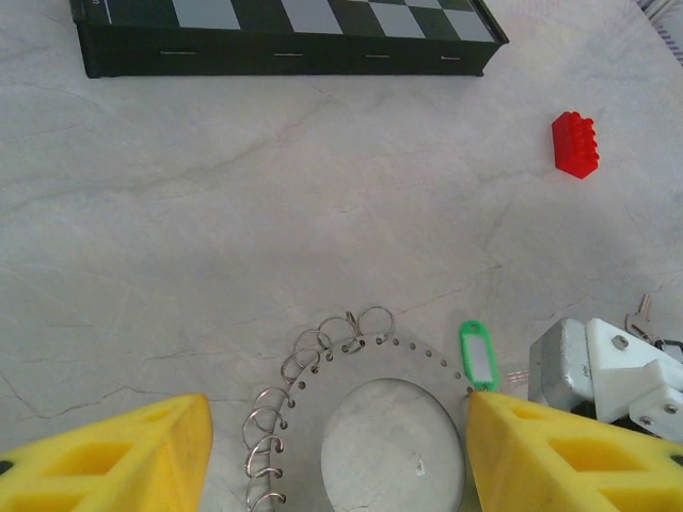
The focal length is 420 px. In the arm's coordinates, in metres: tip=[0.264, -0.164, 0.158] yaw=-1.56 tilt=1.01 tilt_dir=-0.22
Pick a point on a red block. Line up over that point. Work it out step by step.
Red block: at (577, 157)
Spot straight below the gripper: (242, 459)
Offset right in the image ≈ 0.278 m
Offset up in the image ≈ 0.254 m
Image right, in the arm's axes = (cos(yaw), sin(yaw)) = (cos(-1.56), sin(-1.56)) = (0.011, -1.000)
Image up, in the arm's axes = (-sin(yaw), cos(yaw)) = (1.000, 0.011)
Move = offset right × image right + offset up × image up = 0.278 × (0.011, -1.000) + 0.254 × (1.000, 0.011) = (0.257, -0.275) m
Target = tip + move = (0.264, -0.164) + (0.257, -0.275) = (0.521, -0.439) m
Distance to move = √(0.257² + (-0.275)²) = 0.376 m
Lined up before moving (within 0.02 m)? 0.376 ≥ 0.02, so no
